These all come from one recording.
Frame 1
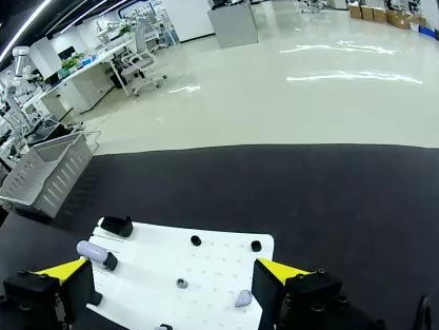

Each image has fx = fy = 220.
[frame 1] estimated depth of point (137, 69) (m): 2.9
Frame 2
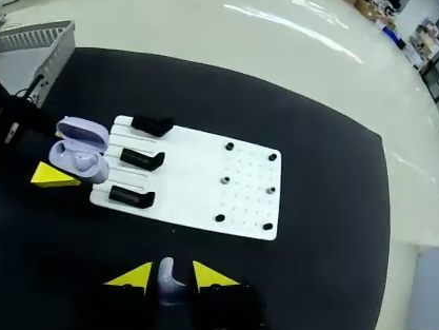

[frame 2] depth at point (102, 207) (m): 0.3
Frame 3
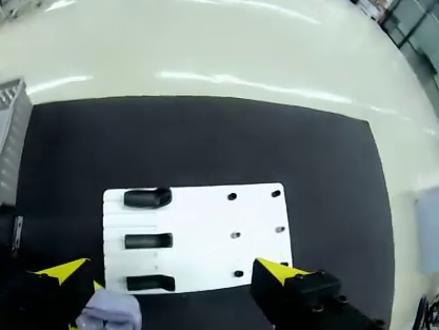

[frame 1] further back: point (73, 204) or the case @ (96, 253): point (73, 204)
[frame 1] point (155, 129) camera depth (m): 2.1
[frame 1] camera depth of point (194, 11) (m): 4.2
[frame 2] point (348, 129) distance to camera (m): 0.5
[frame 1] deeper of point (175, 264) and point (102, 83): point (102, 83)
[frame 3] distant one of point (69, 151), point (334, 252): point (334, 252)
